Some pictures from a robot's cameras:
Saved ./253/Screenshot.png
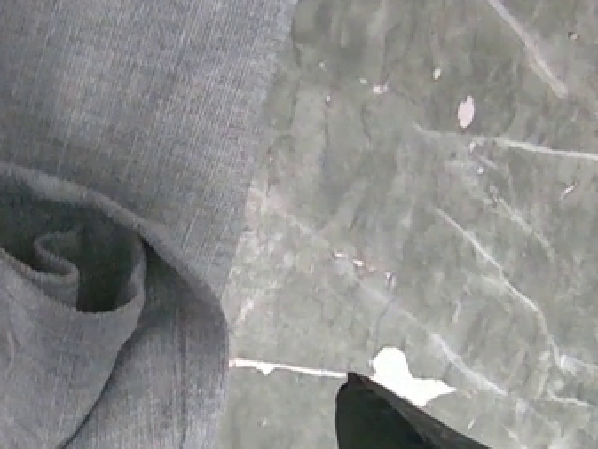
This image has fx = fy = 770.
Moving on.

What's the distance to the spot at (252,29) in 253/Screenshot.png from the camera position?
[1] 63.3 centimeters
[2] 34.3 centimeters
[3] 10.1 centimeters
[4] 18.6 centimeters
4
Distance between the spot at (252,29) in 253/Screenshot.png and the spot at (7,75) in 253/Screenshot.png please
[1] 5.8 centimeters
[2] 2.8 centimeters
1
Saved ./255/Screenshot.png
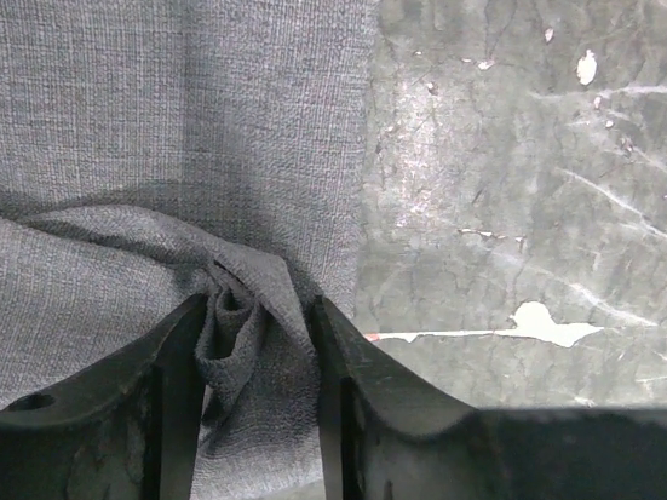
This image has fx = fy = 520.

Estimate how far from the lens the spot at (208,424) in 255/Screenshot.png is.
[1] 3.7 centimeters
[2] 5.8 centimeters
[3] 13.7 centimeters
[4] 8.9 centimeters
3
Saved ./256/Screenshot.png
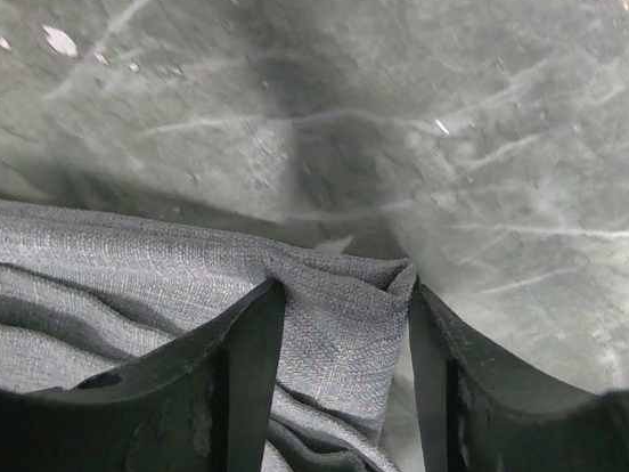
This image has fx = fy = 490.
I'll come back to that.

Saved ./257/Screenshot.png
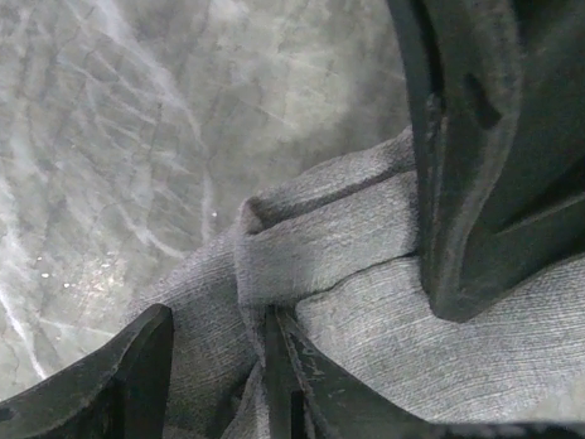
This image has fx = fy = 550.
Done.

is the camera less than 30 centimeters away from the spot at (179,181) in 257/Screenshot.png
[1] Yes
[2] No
1
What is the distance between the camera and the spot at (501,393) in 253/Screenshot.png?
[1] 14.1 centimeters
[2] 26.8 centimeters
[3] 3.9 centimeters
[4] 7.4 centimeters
2
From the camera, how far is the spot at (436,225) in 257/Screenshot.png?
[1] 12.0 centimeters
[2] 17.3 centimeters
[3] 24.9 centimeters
1
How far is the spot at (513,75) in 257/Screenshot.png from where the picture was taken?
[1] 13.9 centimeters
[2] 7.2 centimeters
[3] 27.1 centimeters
2
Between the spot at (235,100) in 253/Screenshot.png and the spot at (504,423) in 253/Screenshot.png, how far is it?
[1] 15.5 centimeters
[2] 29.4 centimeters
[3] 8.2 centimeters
1
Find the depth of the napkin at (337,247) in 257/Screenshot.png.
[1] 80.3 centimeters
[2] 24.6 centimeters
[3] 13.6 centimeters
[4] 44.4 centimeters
3
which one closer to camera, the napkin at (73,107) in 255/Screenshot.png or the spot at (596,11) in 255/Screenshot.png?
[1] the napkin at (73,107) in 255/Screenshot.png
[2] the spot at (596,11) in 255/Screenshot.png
1
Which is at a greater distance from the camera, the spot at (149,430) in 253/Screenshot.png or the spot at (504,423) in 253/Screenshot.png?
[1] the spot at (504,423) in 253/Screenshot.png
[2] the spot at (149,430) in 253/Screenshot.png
1
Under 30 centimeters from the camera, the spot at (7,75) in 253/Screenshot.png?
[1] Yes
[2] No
1
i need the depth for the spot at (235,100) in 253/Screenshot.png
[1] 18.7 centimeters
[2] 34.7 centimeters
1
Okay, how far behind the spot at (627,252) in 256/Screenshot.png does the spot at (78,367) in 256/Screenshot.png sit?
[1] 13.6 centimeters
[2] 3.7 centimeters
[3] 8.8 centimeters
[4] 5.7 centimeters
2
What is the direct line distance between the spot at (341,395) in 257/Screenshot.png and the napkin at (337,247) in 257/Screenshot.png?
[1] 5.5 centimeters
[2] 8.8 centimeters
1
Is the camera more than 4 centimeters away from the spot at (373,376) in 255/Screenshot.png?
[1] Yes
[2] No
1
